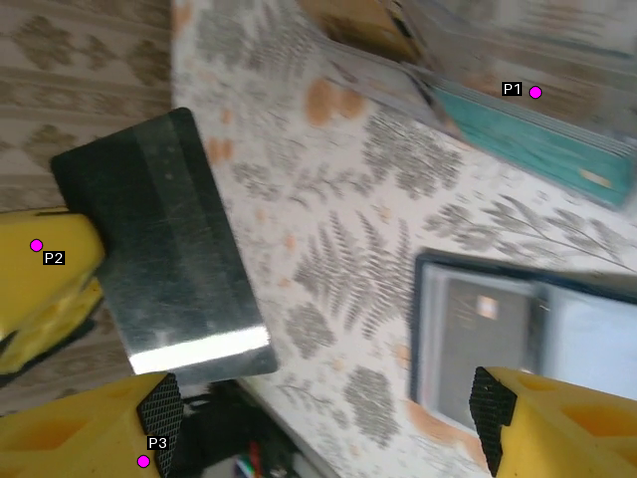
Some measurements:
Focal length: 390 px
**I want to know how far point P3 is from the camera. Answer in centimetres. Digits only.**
7.6

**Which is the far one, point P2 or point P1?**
point P1

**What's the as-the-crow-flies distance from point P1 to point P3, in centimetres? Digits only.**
21.8

